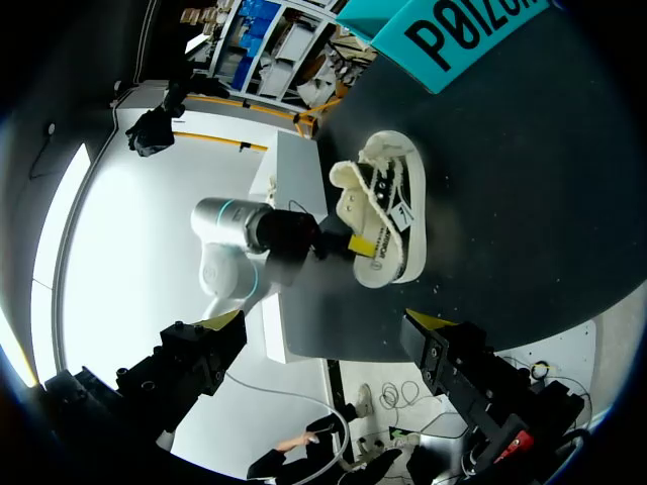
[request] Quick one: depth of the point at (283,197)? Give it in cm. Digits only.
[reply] 50
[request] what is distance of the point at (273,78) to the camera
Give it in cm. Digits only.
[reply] 168
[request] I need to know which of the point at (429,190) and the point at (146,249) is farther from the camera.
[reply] point at (146,249)
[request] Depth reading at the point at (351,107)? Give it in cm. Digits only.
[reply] 50
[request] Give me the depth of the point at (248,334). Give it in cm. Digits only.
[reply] 143
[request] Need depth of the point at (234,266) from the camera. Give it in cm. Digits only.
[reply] 38
